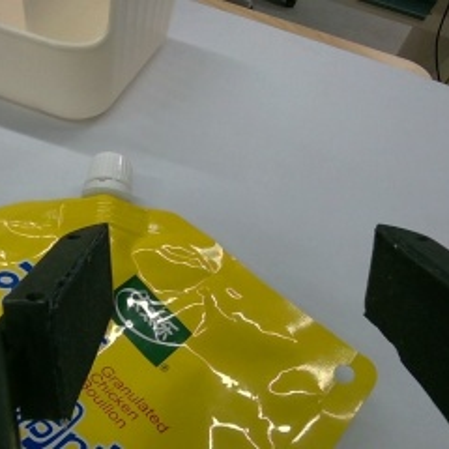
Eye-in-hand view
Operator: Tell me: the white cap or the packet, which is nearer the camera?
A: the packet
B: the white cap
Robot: A
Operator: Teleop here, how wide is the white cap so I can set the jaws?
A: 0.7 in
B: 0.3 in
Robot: A
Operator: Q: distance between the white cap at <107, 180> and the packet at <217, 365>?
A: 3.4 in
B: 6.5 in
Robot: A
